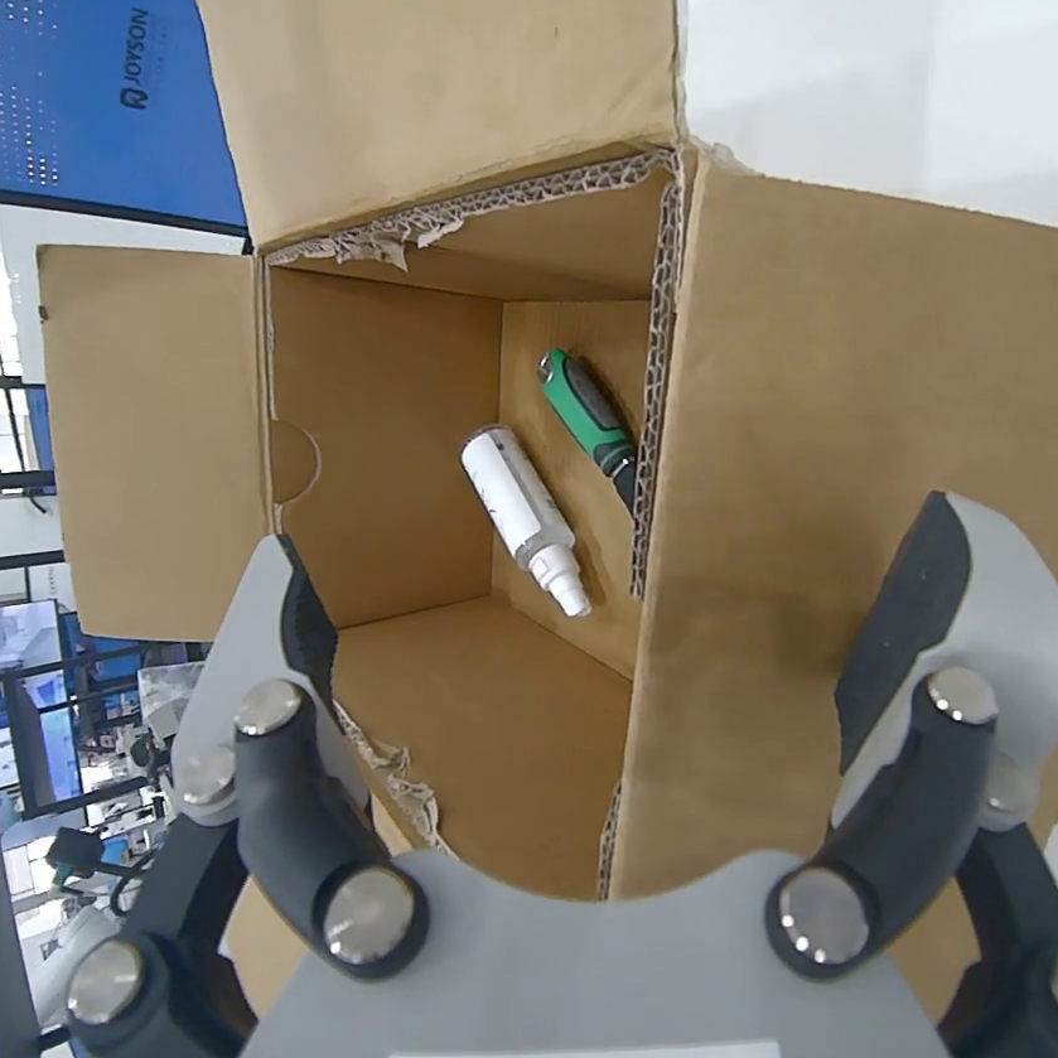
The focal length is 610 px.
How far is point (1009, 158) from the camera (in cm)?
20.1
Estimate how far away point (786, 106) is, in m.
0.260
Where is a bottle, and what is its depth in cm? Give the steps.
Pixel: (512, 510)
Edge pixels: (503, 540), (557, 508)
Span in pixels = sqrt((557 - 503)**2 + (540 - 508)**2) = 63 px
Actual span ~ 3.5 cm
Depth = focal length * actual span / span in pixels = 610 * 3.5 / 63 = 33.9 cm
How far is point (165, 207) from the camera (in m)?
2.504
